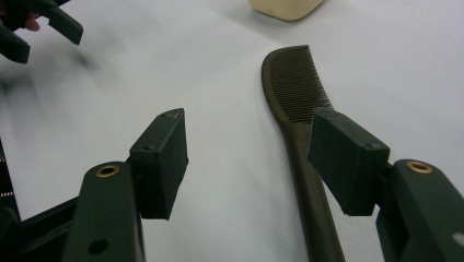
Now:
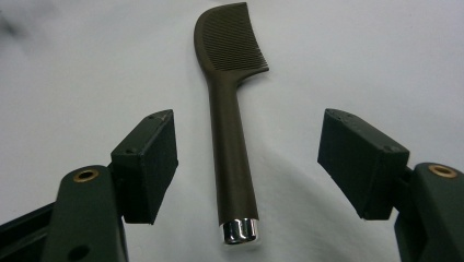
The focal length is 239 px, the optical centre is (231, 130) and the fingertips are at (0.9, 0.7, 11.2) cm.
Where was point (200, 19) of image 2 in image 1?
[266, 61]
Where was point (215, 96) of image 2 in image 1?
[292, 150]
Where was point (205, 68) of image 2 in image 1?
[277, 116]
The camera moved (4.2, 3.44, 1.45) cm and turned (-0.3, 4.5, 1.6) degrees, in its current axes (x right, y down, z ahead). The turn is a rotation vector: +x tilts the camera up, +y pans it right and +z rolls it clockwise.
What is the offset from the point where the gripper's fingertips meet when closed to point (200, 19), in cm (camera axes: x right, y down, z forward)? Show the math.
Same point in image 1: (266, 61)
Lens distortion: small
Without the rotation = (266, 61) rotated by (0.3, -4.5, -1.6) degrees = (245, 60)
Shift in x = 245 - 200 = 45 px
Pixels from centre = 245 - 231 = 14 px
Depth = (focal length × move right - pixels from centre × move ahead) / shift = (239 × 4.2 - 14 × 1.45) / 45 = (1003.8 - 20.3) / 45 = 983.5 / 45 = 21.9 cm
Right of the camera ≈ -2.8 cm
Down from the camera ≈ -10.3 cm
From the fingertips = (right, down, depth) - fingertips = (-2.8, -10.3, 21.9) - (0.9, 0.7, 11.2) = (-3.7, -11.0, 10.7) cm
Is that point where the fingertips would close? no
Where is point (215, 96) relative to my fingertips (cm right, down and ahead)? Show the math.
Same point in image 1: (292, 150)
Lens distortion: small
Without the rotation = (292, 150) rotated by (0.3, -4.5, -1.6) degrees = (273, 147)
Shift in x = 273 - 215 = 58 px
Pixels from centre = 273 - 231 = 42 px
Depth = (focal length × move right - pixels from centre × move ahead) / shift = (239 × 4.2 - 42 × 1.45) / 58 = (1003.8 - 60.9) / 58 = 942.9 / 58 = 16.3 cm
Right of the camera = (x - centre x) × depth / focal length = (215 - 231) × 16.3 / 239 = -1.1 cm
Down from the camera = (y - centre y) × depth / focal length = (96 - 130) × 16.3 / 239 = -2.3 cm
From the fingertips = (right, down, depth) - fingertips = (-1.1, -2.3, 16.3) - (0.9, 0.7, 11.2) = (-2.0, -3.0, 5.1) cm
Is that point where the fingertips would close? no
